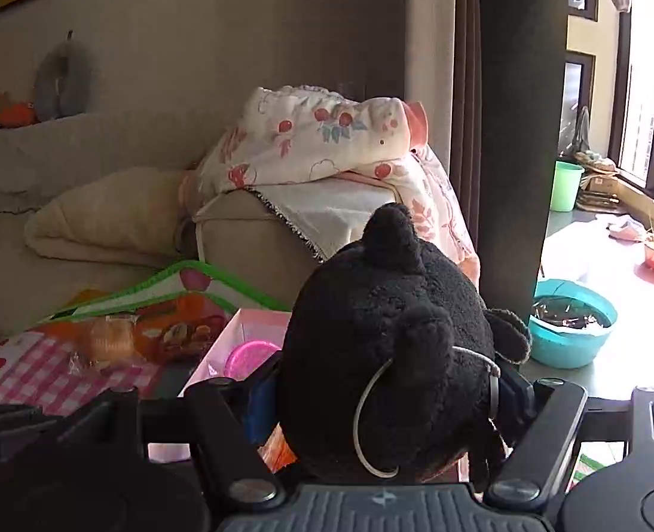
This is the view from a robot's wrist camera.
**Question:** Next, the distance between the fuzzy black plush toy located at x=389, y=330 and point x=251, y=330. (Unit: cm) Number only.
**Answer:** 33.7

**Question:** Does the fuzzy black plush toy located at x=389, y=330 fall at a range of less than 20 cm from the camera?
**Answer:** Yes

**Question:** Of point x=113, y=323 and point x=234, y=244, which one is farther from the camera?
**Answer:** point x=234, y=244

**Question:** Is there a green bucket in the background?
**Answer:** Yes, there is a green bucket in the background.

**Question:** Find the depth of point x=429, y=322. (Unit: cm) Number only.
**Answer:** 9.2

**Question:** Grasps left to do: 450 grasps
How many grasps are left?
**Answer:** There are 450 grasps left to do.

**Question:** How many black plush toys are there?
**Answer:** There is one black plush toy.

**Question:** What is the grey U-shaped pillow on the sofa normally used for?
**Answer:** Supporting the neck

